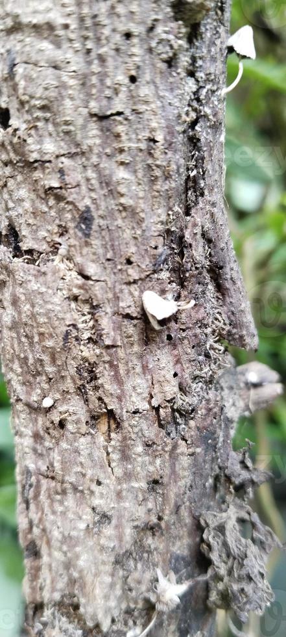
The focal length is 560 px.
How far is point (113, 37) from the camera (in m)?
0.110
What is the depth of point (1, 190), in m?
0.122
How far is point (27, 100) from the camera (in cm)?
11.4
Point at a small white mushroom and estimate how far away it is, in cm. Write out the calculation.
Pixel: (241, 51)
Endpoints: (228, 92), (247, 24)
Apparent size = sqrt((247 - 228)^2 + (92 - 24)^2) = 71 px
Physical size ≈ 1.6 cm
Depth = focal length * physical size / apparent size = 560 * 1.6 / 71 = 12.6 cm
